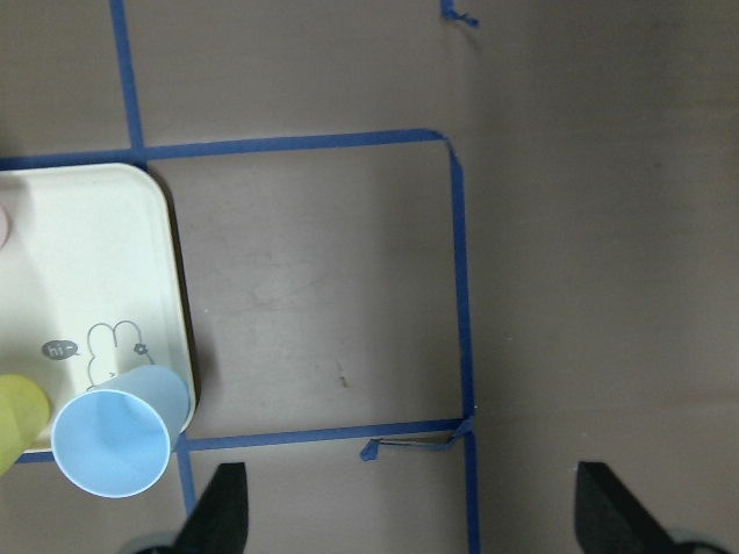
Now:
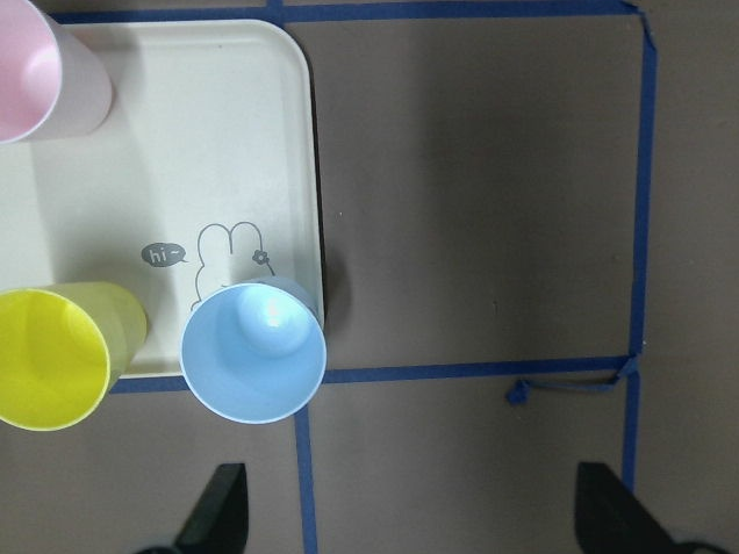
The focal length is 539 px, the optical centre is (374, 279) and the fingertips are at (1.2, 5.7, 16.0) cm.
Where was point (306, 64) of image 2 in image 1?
[163, 195]
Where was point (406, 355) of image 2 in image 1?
[272, 424]
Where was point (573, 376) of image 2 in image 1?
[417, 437]
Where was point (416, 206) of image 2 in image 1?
[270, 301]
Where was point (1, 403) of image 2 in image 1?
out of view
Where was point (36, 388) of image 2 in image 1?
out of view
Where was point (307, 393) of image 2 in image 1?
[159, 469]
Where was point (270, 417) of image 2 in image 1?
[132, 491]
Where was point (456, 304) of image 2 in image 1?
[311, 380]
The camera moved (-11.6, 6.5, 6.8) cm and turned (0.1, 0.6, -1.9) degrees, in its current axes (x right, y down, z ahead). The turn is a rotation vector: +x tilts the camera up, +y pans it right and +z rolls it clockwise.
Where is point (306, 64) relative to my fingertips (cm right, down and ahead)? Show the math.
Same point in image 1: (163, 195)
Lens distortion: small
Without the rotation = (163, 195) rotated by (-0.1, -0.6, 1.9) degrees = (159, 189)
Disparity in x = 159 - 306 = -147 px
Pixels from centre = 159 - 374 = -215 px
Depth = (focal length * move right - pixels from centre * move ahead) / disparity = (539 * (-11.6) - (-215) * 6.8) / (-147) = (-6252.4 - (-1462)) / (-147) = -4790.4 / (-147) = 32.6 cm
Right of the camera = (x - centre x) * depth / focal length = (306 - 374) * 32.6 / 539 = -4.1 cm
Down from the camera = (y - centre y) * depth / focal length = (64 - 279) * 32.6 / 539 = -13.0 cm
From the fingertips = (right, down, depth) - fingertips = (-4.1, -13.0, 32.6) - (1.2, 5.7, 16.0) = (-5.3, -18.7, 16.6) cm
If I closed now, would that point be between the fingertips? no
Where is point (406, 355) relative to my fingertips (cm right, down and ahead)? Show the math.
Same point in image 1: (272, 424)
Lens distortion: small
Without the rotation = (272, 424) rotated by (-0.1, -0.6, 1.9) degrees = (261, 422)
Disparity in x = 261 - 406 = -145 px
Pixels from centre = 261 - 374 = -113 px
Depth = (focal length * move right - pixels from centre * move ahead) / disparity = (539 * (-11.6) - (-113) * 6.8) / (-145) = (-6252.4 - (-768.4)) / (-145) = -5484 / (-145) = 37.8 cm
Right of the camera = (x - centre x) * depth / focal length = (406 - 374) * 37.8 / 539 = 2.2 cm
Down from the camera = (y - centre y) * depth / focal length = (355 - 279) * 37.8 / 539 = 5.3 cm
From the fingertips = (right, down, depth) - fingertips = (2.2, 5.3, 37.8) - (1.2, 5.7, 16.0) = (1.0, -0.4, 21.8) cm
If I closed now, would that point be between the fingertips? no
